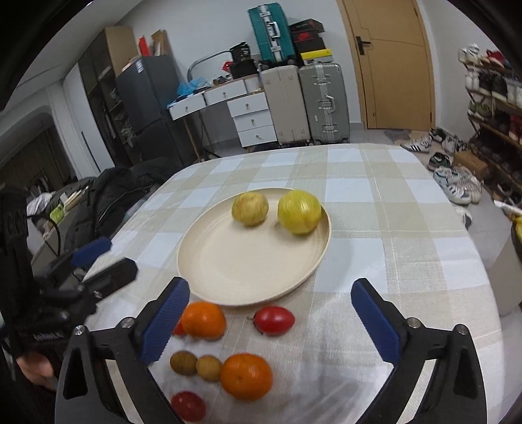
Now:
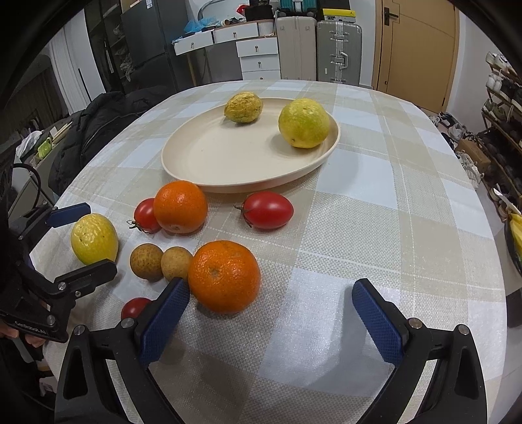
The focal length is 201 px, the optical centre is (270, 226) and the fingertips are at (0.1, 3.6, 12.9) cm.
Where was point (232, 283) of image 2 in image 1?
[252, 384]
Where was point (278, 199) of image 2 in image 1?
[282, 312]
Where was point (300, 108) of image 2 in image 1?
[295, 204]
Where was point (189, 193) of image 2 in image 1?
[210, 313]
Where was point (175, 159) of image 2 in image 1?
[190, 265]
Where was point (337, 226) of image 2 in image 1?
[333, 323]
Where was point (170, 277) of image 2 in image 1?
[206, 379]
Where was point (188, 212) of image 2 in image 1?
[211, 328]
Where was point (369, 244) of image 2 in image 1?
[360, 333]
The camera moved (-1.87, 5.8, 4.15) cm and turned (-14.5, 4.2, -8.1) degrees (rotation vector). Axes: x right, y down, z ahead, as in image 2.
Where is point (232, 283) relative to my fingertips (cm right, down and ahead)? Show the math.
Match in image 1: (252, 384)
Lens distortion: too large to triangulate
Depth ~ 10.4 cm
Right of the camera ~ -2.0 cm
Down from the camera ~ 3.1 cm
From the fingertips = (right, down, depth) - fingertips = (-2.0, 3.1, 10.4) - (0.1, 3.6, 12.9) = (-2.1, -0.5, -2.5) cm
Between the fingers? maybe
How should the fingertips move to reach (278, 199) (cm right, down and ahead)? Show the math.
Match in image 1: (282, 312)
Lens distortion: too large to triangulate
Depth ~ 15.8 cm
Right of the camera = (x - centre x) * depth / focal length = (278 - 270) * 15.8 / 201 = 0.6 cm
Down from the camera = (y - centre y) * depth / focal length = (199 - 226) * 15.8 / 201 = -2.1 cm
From the fingertips = (right, down, depth) - fingertips = (0.6, -2.1, 15.8) - (0.1, 3.6, 12.9) = (0.5, -5.7, 2.9) cm
Between the fingers? no
